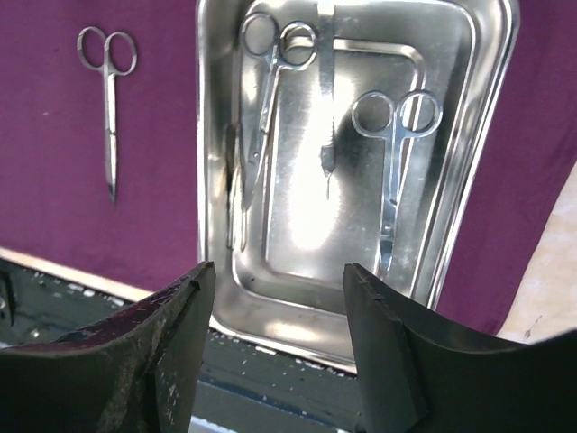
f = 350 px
> What is the remaining forward travel for the fingers to reach the tray at x=279, y=241? In centimetres, please. Return JSON.
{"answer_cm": 8.5}
> how far ahead along the gripper direction is the scissors at x=109, y=71
In centimetres, please. Return JSON.
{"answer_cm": 17.4}
> Whether the scissors at x=109, y=71 is to the gripper's right. Return JSON.
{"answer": false}
> Sideways move to line up with the purple cloth at x=59, y=216, please. In centimetres, please. Return JSON. Count right as positive.
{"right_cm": -21.1}
> How far ahead, along the approach direction, is the purple cloth at x=59, y=216 from the gripper fingers? In centimetres, please. Return JSON.
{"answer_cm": 13.3}
